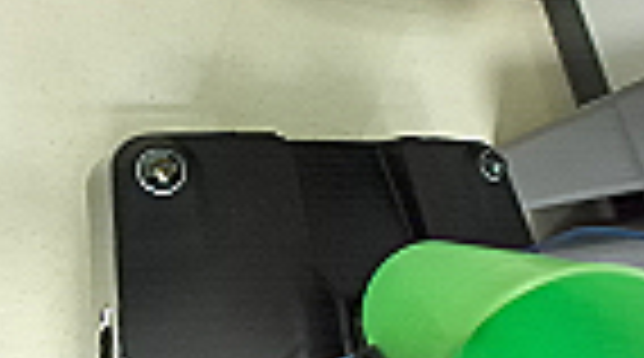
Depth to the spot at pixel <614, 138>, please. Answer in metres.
0.863 m
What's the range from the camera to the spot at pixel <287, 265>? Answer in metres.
0.483 m
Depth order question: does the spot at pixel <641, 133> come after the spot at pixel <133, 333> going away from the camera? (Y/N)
Y
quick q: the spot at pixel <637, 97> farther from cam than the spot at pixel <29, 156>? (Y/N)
Y
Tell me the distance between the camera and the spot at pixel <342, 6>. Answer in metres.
1.065 m
